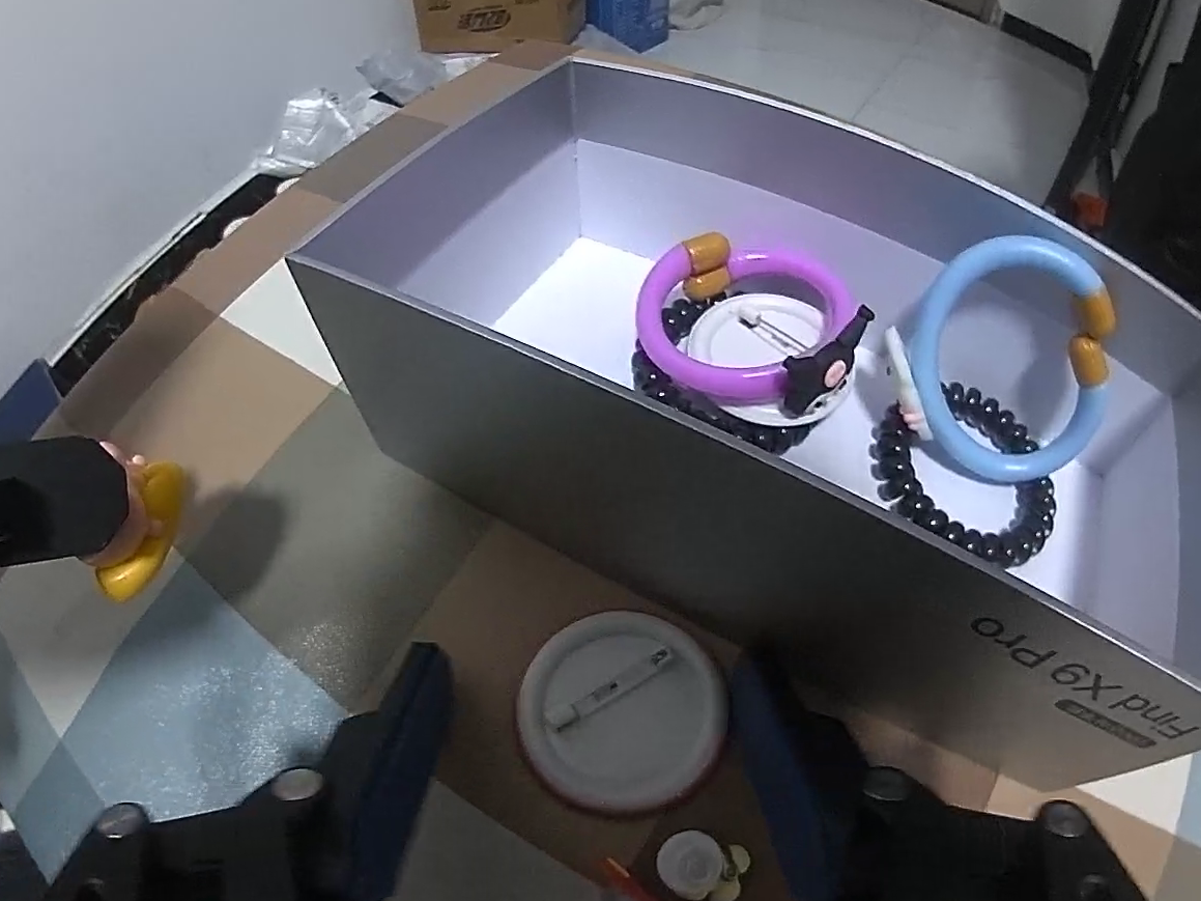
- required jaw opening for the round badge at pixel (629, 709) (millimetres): 41
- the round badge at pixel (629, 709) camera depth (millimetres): 119
